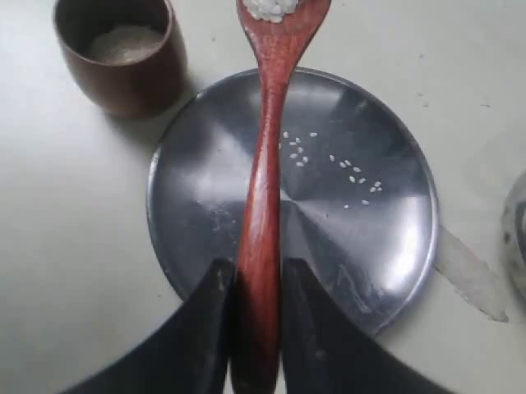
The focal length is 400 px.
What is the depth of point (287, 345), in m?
0.099
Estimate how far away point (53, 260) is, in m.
0.261
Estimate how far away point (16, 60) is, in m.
0.298
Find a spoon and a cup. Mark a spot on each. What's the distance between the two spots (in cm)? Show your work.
Spoon: pixel (280, 44), depth ≈ 13.8 cm
Cup: pixel (140, 88), depth ≈ 24.4 cm
Gap across the image ≈ 8.0 cm
Depth gap = 24.4 - 13.8 = 10.6 cm
Straight-line distance = sqrt(gap across the image^2 + depth gap^2) = sqrt(8.0^2 + 10.6^2) = 13.3 cm
